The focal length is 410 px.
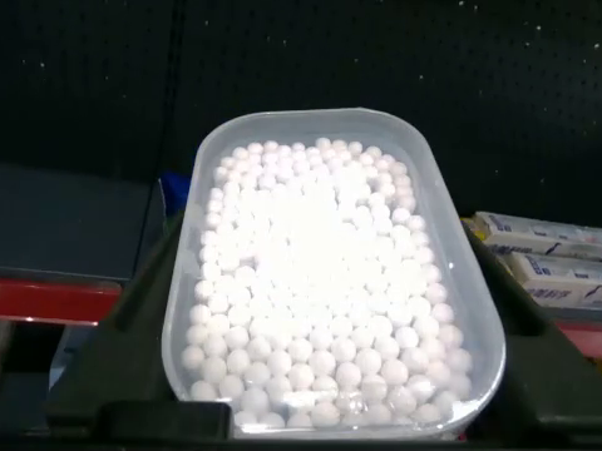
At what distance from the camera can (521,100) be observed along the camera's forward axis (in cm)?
64.3

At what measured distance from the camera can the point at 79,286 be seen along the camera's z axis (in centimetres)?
34.7

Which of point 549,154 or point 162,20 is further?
point 549,154

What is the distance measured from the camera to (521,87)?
0.626 metres

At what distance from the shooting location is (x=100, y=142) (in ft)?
1.589

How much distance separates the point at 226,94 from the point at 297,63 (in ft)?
0.347

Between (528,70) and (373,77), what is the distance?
231 mm

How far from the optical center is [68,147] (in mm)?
461

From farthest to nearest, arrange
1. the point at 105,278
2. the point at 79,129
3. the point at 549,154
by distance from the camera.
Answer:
the point at 549,154 > the point at 79,129 > the point at 105,278

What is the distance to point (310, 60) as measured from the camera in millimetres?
552

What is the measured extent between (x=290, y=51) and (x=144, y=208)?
28.2 centimetres

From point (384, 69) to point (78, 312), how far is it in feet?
1.588

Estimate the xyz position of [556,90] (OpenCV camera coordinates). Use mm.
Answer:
(384, -204, 641)

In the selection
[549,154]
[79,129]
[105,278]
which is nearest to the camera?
[105,278]

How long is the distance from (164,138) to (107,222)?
0.549ft

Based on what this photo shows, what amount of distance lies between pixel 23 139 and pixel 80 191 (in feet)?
0.353

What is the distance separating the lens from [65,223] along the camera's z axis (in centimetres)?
38.8

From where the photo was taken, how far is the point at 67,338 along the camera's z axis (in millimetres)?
676

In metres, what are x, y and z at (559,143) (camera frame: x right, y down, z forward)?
(0.432, -0.138, 0.712)

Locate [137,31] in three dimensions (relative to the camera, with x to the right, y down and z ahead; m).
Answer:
(-0.203, -0.240, 0.495)

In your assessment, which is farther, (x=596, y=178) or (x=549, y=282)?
(x=596, y=178)

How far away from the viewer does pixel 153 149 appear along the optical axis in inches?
19.90

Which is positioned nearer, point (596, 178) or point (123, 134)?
point (123, 134)
